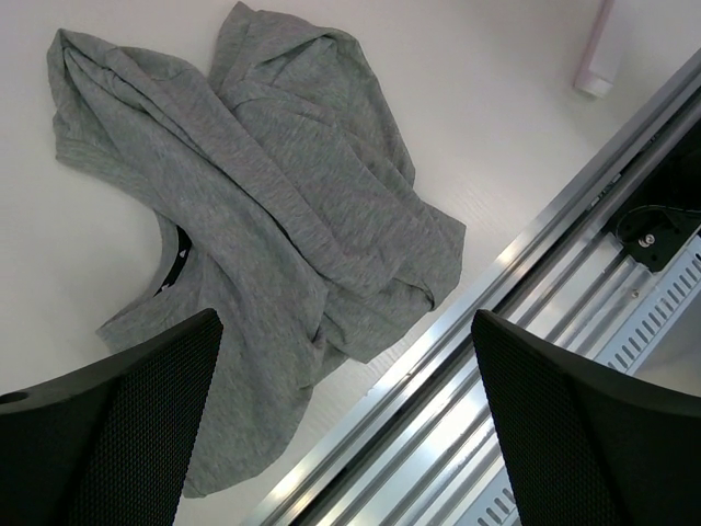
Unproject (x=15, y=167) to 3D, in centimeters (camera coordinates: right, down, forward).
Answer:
(-25.9, -7.7, 32.5)

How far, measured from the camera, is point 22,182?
0.324 metres

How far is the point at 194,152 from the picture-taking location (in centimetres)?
29.8

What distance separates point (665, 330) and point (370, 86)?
368mm

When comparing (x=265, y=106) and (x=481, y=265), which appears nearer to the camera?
(x=265, y=106)

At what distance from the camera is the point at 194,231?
0.282 m

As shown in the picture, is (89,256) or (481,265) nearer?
(89,256)

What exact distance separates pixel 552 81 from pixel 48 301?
0.489 metres

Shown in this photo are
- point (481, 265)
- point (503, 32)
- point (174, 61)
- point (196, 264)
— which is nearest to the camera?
point (196, 264)

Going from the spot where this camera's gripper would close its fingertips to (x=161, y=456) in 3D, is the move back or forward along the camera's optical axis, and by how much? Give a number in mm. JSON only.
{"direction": "back", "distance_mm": 47}

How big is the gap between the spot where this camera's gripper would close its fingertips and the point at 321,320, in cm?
17.4

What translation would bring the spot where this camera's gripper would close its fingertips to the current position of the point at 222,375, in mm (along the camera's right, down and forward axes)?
(-80, 49, 120)

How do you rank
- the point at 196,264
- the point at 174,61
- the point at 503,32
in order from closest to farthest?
the point at 196,264, the point at 174,61, the point at 503,32

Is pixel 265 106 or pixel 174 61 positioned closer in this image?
pixel 265 106

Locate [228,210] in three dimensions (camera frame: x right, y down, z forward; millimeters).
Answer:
(-84, -38, 290)

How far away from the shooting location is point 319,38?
34.0 centimetres

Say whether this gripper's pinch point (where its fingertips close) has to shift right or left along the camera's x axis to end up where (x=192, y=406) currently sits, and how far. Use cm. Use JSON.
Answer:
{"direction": "left", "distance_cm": 4.4}

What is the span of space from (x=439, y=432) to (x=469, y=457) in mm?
35

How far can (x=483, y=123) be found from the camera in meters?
0.402

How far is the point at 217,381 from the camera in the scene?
0.268m

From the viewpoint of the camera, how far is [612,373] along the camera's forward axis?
0.298ft

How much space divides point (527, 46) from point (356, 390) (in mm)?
370

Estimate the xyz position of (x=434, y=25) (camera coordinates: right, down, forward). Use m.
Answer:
(0.078, -0.230, 0.403)

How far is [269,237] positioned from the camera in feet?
0.934

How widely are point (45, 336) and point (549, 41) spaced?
1.717 ft

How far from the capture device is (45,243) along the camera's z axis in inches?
12.71

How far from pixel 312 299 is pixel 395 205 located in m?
0.094
